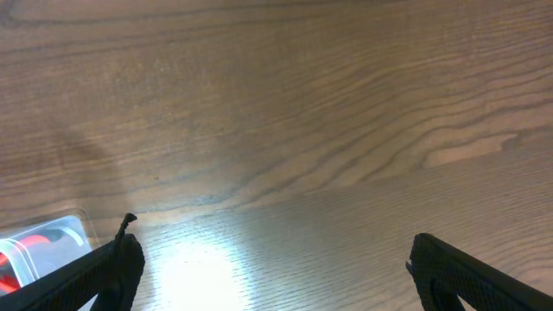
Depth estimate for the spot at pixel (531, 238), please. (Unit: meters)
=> Around 0.348 m.
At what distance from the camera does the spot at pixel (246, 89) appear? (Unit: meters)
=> Roughly 0.303 m.
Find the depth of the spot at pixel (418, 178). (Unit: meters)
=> It's 0.328 m away.
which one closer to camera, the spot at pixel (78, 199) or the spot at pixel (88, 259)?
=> Pretty sure it's the spot at pixel (88, 259).
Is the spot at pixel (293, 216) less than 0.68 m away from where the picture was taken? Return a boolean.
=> true
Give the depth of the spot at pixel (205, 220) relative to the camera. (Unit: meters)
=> 0.313 m or so.
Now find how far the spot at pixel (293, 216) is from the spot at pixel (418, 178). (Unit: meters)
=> It comes to 0.154 m.
